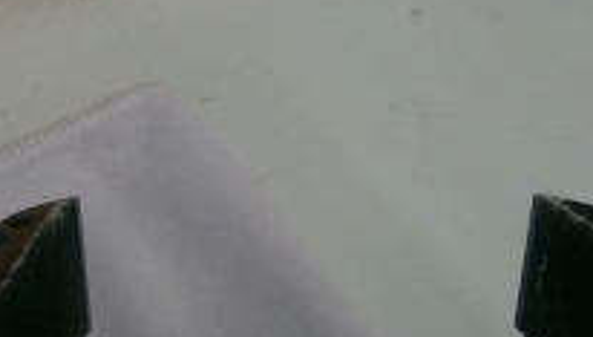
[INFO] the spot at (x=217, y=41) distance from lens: 25.7 centimeters
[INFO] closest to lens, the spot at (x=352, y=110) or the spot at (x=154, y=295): the spot at (x=154, y=295)
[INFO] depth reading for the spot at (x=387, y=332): 18.4 centimeters
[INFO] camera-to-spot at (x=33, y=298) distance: 8.2 centimeters
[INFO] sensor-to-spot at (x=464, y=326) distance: 18.7 centimeters
